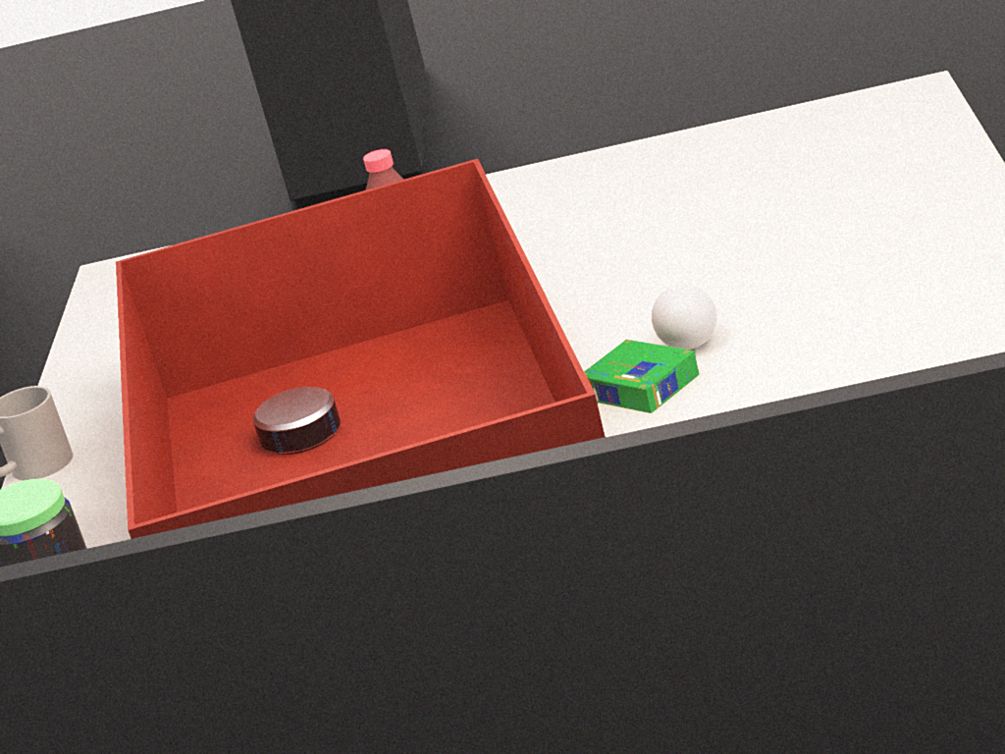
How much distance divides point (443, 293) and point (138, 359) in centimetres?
36.2

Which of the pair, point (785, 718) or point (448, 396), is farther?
point (448, 396)

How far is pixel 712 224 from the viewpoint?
251.5cm

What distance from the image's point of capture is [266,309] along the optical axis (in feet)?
7.904

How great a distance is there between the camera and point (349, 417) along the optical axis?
2289 millimetres

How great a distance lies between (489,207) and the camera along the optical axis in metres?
2.345

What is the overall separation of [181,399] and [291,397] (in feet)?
0.635

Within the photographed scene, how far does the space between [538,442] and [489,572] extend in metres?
0.385

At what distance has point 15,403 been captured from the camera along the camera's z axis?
2.363 m

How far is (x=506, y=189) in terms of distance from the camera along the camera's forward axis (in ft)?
9.008

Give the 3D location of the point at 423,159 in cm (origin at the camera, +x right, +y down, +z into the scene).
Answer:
(-17.5, -48.0, 492.7)

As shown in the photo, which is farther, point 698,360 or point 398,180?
point 398,180

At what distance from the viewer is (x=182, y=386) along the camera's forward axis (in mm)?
2429

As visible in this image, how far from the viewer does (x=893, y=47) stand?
15.984 ft

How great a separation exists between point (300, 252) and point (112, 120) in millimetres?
3424

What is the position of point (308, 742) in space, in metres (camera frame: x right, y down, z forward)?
(-0.134, 0.253, 1.541)

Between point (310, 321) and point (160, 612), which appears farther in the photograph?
point (310, 321)
